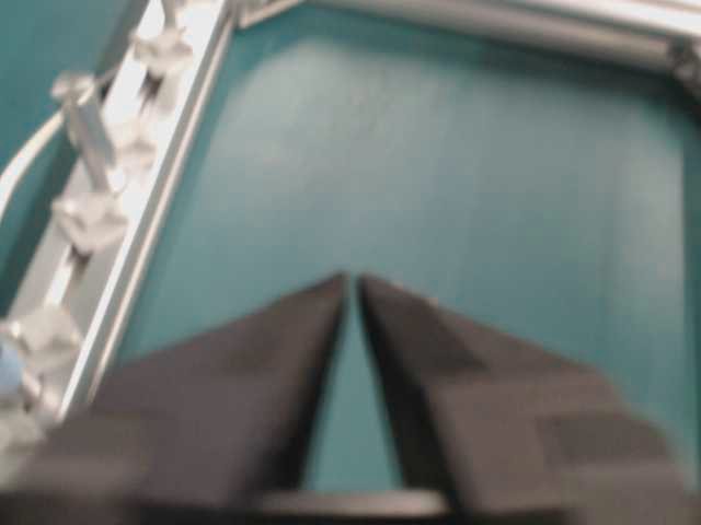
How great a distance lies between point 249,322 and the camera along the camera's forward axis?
124mm

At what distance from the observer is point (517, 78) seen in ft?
1.100

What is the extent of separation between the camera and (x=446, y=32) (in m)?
0.346

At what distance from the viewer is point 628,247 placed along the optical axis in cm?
29.7

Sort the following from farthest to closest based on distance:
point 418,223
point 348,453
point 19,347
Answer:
point 418,223 → point 348,453 → point 19,347

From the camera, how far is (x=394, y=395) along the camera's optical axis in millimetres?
133

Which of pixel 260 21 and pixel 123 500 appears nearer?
pixel 123 500

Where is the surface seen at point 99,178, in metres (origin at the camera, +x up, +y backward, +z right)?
(0.028, -0.241, -0.083)

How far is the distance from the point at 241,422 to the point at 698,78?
318 millimetres

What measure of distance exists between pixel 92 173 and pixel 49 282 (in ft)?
0.131

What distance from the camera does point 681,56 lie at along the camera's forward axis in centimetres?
33.2

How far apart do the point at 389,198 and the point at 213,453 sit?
0.713ft

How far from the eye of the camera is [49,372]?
0.215 m

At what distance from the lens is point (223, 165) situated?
29.8cm

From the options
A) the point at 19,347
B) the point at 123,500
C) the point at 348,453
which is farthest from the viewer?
the point at 348,453

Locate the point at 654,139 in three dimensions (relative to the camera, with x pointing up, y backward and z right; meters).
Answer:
(0.056, -0.325, 0.148)

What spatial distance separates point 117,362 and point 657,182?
244 millimetres

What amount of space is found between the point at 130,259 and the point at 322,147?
0.103 metres

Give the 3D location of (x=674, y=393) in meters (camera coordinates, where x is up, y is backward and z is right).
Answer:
(-0.052, -0.269, 0.130)

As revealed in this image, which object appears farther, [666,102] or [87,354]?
[666,102]

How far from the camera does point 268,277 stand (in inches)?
10.89

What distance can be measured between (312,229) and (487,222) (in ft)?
0.246
